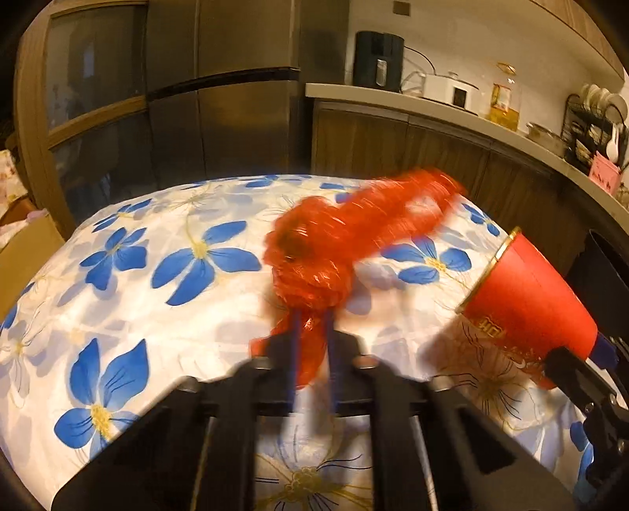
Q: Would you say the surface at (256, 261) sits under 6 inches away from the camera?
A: No
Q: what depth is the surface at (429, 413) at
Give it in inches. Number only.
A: 2.3
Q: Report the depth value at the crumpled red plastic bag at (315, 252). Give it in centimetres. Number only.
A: 12.8
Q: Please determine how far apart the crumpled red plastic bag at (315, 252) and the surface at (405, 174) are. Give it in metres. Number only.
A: 0.751
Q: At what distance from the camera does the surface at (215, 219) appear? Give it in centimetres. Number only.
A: 24.8
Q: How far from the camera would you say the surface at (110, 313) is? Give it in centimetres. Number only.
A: 13.6
